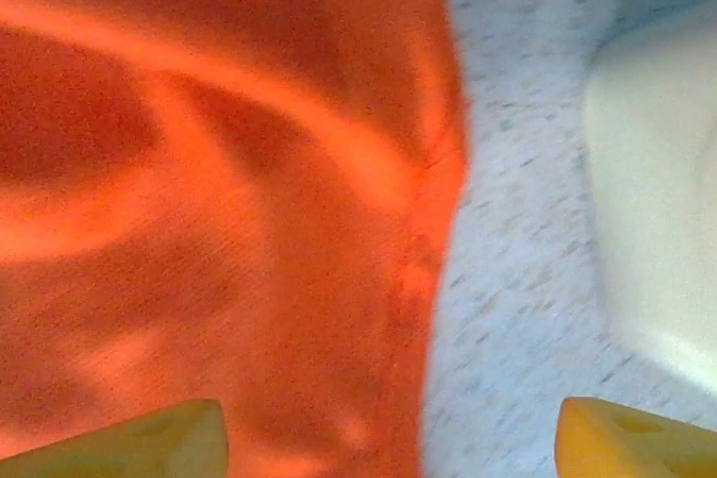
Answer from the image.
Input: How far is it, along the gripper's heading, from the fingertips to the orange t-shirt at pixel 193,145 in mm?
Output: About 87 millimetres.
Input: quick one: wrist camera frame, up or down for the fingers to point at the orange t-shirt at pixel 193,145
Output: Up.
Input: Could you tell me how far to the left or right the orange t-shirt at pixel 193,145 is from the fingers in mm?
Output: Left 56 millimetres.
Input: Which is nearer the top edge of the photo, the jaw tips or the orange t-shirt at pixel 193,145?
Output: The orange t-shirt at pixel 193,145.
